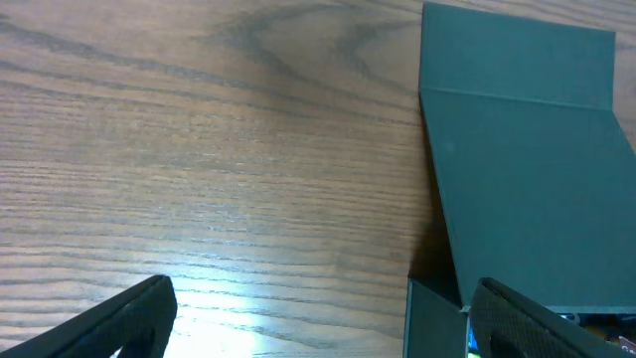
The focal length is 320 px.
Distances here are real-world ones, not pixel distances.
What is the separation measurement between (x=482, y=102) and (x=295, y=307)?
240 millimetres

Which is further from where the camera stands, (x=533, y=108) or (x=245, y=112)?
(x=533, y=108)

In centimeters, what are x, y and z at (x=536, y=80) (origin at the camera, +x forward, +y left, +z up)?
(29.9, -20.2, 9.3)

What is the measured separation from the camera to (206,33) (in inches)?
10.10

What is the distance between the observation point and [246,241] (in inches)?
10.21

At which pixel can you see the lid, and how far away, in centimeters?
(526, 149), 26.8 centimeters

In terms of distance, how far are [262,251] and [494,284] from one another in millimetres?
201

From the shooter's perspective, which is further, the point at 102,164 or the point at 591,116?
the point at 591,116

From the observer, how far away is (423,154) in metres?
0.284

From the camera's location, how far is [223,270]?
0.840ft

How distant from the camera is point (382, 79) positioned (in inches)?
10.97

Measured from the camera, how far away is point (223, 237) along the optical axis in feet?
0.841

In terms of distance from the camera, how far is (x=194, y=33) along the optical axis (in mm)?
255

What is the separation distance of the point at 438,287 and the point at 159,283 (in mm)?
216

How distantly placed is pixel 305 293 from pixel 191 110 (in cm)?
17.4

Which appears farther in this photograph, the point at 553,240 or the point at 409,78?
the point at 409,78

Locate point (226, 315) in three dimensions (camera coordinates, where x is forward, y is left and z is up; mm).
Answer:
(256, 75, -108)

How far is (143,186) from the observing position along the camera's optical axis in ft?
0.813
